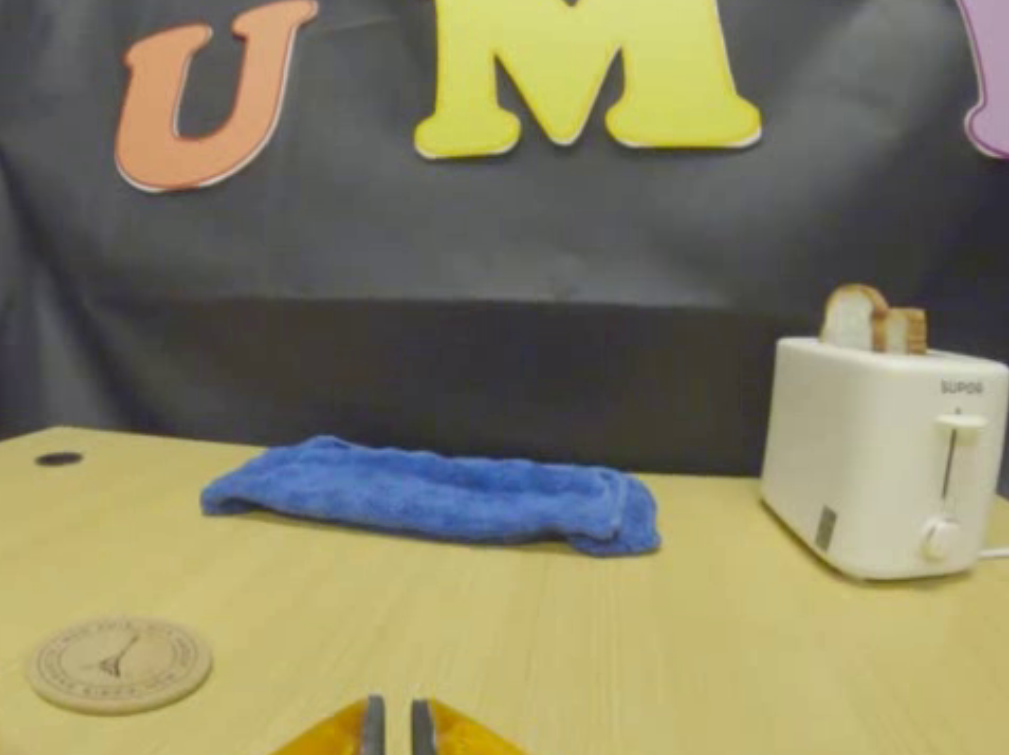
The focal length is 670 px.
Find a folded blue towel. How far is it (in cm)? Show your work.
Pixel: (434, 495)
Endpoints: (229, 472), (656, 519)
Apparent span = √((656 - 229)² + (519 - 472)²) = 430 px
True span ≈ 36.2 cm
Distance = focal length · true span / apparent span = 670 · 36.2 / 430 = 56.4 cm
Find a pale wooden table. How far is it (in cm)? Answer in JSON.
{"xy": [741, 734], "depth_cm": 23.1}
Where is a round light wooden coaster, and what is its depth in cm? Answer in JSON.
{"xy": [119, 665], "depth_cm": 28.2}
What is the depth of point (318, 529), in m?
0.504
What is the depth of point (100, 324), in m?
0.832
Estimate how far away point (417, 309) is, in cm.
66.9
